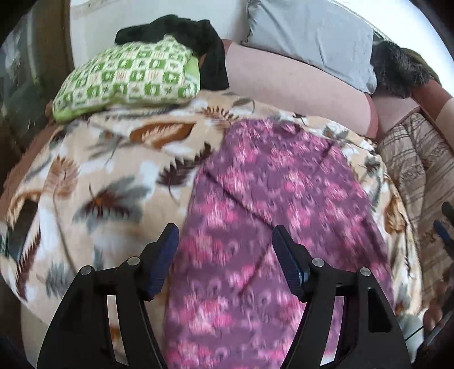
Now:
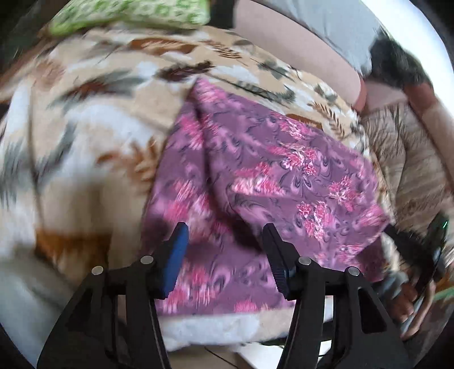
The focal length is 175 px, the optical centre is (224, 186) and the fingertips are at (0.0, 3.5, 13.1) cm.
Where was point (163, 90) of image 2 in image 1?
[167, 199]
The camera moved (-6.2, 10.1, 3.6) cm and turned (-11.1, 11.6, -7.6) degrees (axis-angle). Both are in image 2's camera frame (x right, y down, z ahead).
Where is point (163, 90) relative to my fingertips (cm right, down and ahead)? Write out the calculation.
In image 1: (167, 199)
Lens distortion: too large to triangulate
Depth ≈ 23.0 cm
Right of the camera ≈ -9.5 cm
Down from the camera ≈ -14.9 cm
Offset = (right, down, depth) - fingertips = (-9.5, -14.9, 23.0) - (0.0, 3.5, 13.1) = (-9.5, -18.4, 9.9) cm
Between the fingers? no
